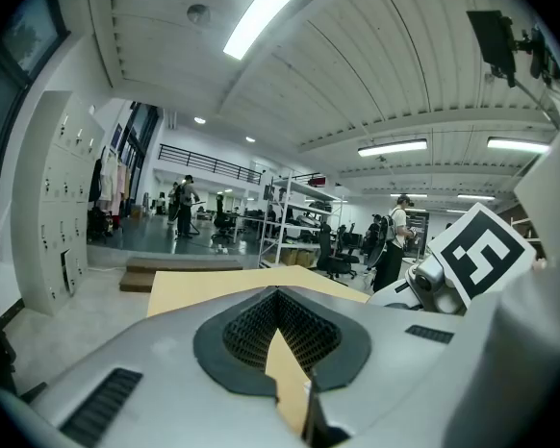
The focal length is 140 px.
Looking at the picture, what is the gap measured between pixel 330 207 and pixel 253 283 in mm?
3399

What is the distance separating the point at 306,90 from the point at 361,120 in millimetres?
1009

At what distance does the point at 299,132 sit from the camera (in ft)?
8.26

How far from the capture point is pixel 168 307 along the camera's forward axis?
1.299ft

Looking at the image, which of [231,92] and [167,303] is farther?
[231,92]

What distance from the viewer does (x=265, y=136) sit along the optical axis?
8.459 ft

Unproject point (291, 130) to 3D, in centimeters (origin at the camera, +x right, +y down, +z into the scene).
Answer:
(22.3, -180.7, 249.9)

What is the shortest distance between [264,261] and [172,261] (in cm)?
163.4

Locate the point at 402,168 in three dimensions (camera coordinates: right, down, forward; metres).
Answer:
(3.075, -1.337, 2.888)

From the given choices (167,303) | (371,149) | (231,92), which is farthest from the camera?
(371,149)

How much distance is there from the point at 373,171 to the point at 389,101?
244.1 cm

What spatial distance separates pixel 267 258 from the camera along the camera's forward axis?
2.95 meters

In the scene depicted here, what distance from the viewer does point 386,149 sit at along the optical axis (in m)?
1.89

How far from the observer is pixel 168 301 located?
0.42m

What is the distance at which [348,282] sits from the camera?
9.536 feet

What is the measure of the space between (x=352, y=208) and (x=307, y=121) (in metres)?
4.68

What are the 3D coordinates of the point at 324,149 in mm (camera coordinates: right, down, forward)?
(1031, -1694, 3025)

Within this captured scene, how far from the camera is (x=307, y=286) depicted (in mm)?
841

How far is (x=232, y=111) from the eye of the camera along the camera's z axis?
2.04 meters

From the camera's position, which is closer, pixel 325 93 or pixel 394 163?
pixel 325 93

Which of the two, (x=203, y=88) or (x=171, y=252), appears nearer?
(x=203, y=88)

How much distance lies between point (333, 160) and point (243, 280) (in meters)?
3.70

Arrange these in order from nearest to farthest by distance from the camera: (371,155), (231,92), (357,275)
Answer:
(231,92)
(371,155)
(357,275)
